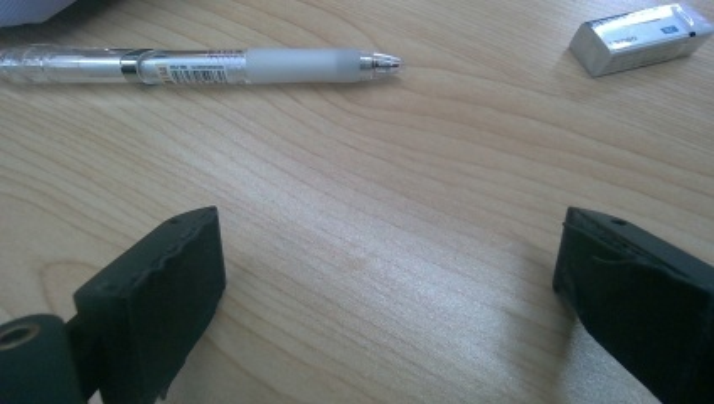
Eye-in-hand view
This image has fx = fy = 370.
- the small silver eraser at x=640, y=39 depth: 13 centimetres
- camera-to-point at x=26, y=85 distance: 13 centimetres
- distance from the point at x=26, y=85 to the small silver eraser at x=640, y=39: 22 centimetres
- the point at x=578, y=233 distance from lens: 8 centimetres
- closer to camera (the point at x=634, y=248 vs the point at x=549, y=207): the point at x=634, y=248
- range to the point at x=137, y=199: 11 centimetres
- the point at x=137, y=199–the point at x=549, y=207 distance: 12 centimetres
